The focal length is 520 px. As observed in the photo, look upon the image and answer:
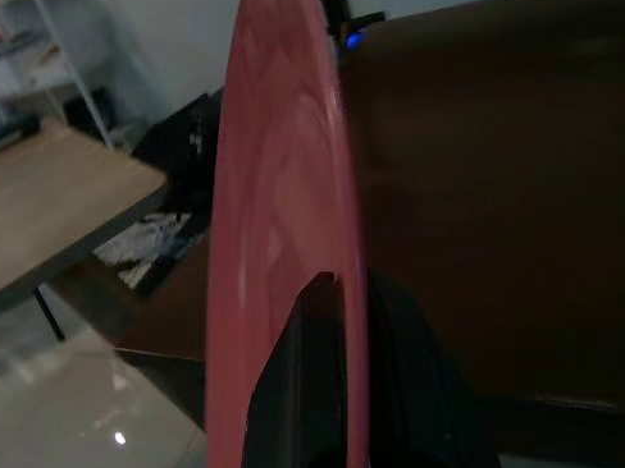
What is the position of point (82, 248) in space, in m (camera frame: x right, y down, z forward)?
(-0.207, 0.013, 0.457)

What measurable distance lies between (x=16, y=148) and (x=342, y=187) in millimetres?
900

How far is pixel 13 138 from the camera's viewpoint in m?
0.844

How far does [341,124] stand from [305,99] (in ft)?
0.226

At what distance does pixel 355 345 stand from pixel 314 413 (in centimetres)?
1.0

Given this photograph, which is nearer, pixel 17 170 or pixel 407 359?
pixel 407 359

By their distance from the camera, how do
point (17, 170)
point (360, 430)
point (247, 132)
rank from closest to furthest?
1. point (360, 430)
2. point (247, 132)
3. point (17, 170)

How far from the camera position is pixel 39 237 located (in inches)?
19.01

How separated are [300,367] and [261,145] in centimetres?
12.3

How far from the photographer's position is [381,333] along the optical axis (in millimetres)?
81

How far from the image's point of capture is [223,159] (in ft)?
0.715

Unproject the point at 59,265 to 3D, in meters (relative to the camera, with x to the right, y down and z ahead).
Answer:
(-0.223, 0.028, 0.447)

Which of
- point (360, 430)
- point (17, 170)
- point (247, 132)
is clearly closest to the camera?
point (360, 430)

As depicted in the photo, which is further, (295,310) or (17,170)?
(17,170)

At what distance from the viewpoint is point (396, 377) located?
0.073m

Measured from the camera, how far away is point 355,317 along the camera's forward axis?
0.235 ft

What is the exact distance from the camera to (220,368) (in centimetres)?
21.4

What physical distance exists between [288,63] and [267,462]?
11.5 centimetres

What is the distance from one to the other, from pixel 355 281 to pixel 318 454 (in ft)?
0.074

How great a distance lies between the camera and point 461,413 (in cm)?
7.1

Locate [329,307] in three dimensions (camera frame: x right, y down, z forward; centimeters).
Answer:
(0.3, 1.2, 8.5)

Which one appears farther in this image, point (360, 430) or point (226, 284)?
point (226, 284)

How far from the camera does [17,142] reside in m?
0.850
